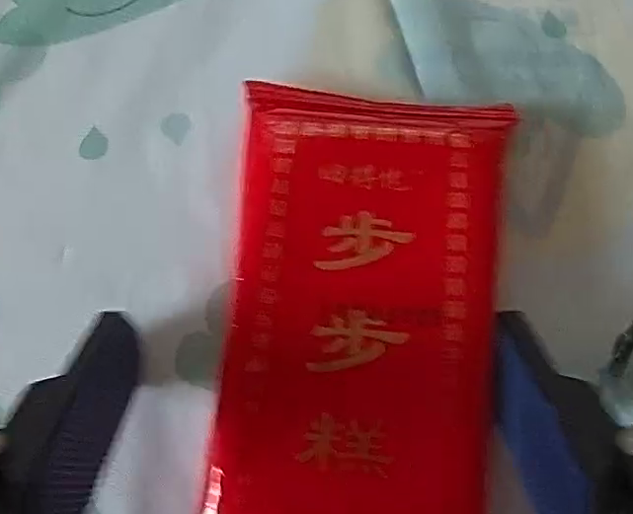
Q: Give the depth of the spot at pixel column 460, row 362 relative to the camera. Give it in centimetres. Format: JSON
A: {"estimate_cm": 11}
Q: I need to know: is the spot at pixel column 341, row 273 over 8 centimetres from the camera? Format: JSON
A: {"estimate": true}
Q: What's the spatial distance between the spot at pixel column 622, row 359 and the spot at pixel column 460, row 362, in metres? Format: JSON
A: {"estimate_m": 0.04}
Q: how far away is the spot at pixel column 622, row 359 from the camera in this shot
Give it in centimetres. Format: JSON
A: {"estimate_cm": 11}
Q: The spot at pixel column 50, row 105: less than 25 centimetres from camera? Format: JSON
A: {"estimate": true}
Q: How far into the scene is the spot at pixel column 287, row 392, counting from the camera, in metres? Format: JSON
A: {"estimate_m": 0.11}
